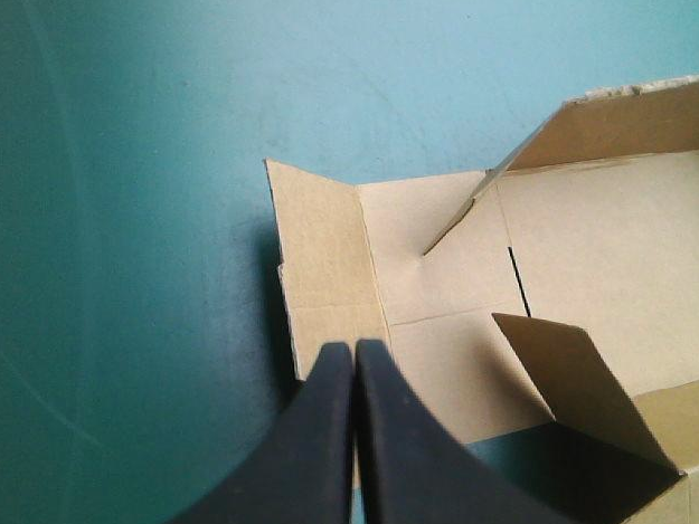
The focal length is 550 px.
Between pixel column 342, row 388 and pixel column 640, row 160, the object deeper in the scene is pixel column 640, row 160.
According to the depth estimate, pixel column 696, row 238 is 0.43 metres from the camera.
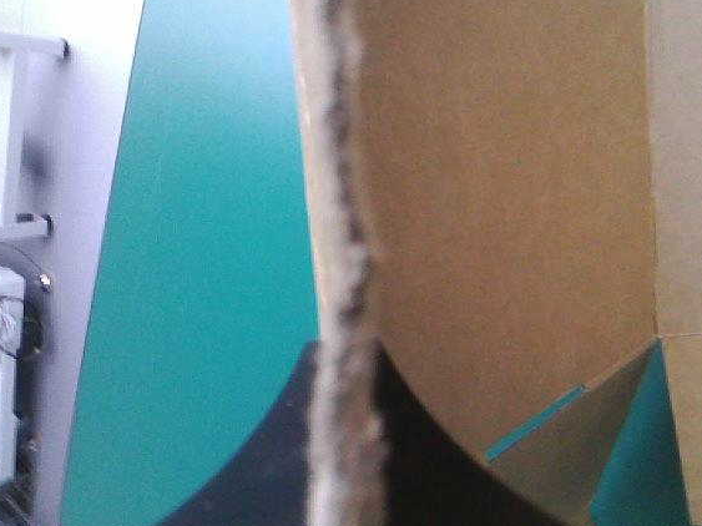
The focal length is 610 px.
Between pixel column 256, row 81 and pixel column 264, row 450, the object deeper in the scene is pixel column 256, row 81.
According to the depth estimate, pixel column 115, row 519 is 0.57 metres from the camera.
